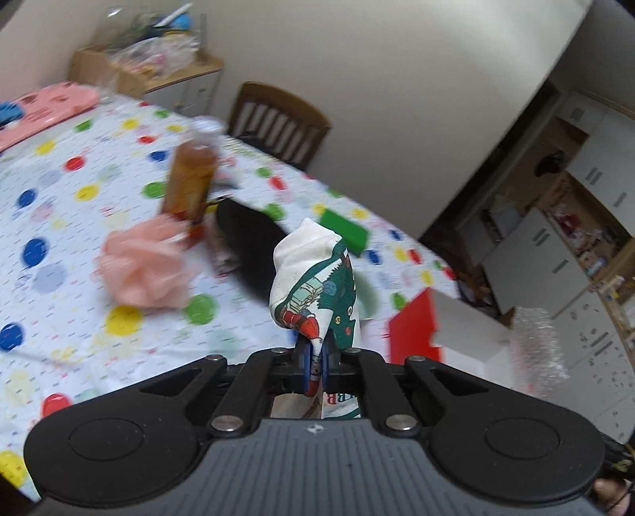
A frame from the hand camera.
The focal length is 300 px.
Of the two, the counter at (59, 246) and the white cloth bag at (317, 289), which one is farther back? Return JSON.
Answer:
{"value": "counter"}
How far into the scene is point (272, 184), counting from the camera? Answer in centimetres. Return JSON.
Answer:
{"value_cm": 59.7}
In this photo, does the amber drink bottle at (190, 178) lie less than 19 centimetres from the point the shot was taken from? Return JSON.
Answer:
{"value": false}
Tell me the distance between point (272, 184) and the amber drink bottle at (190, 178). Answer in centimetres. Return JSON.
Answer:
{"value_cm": 30.1}
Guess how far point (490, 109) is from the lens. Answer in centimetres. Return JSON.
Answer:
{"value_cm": 101.0}
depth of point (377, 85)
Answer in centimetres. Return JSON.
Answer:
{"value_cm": 103.9}
